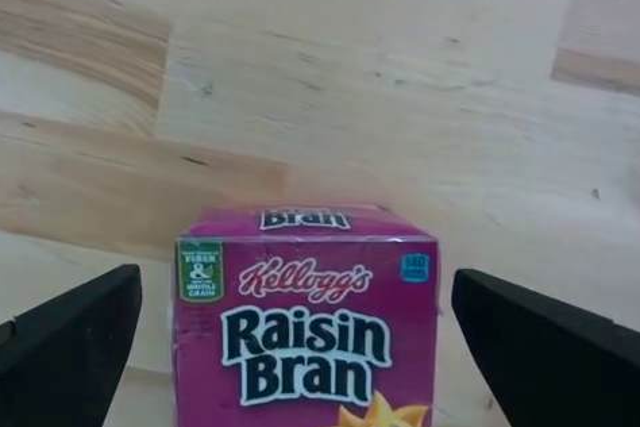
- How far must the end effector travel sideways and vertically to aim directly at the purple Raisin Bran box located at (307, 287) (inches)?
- Right: 0.1 inches; down: 0.2 inches
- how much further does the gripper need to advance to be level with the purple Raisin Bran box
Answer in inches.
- ~0.3 inches
